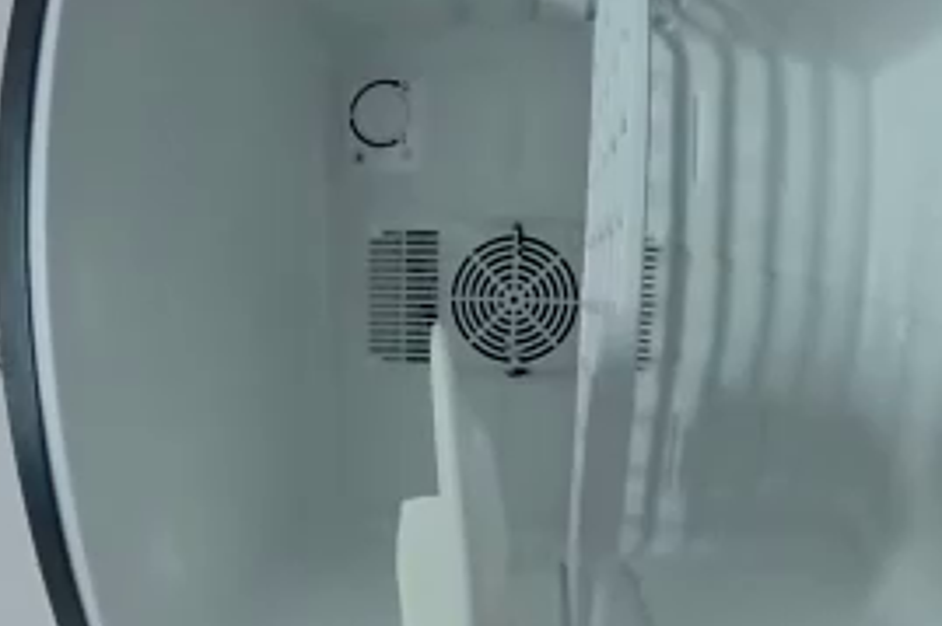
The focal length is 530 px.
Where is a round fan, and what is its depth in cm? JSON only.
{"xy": [509, 299], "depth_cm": 36.2}
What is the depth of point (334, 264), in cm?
36.3
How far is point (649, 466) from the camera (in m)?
0.402
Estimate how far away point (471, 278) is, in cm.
36.2
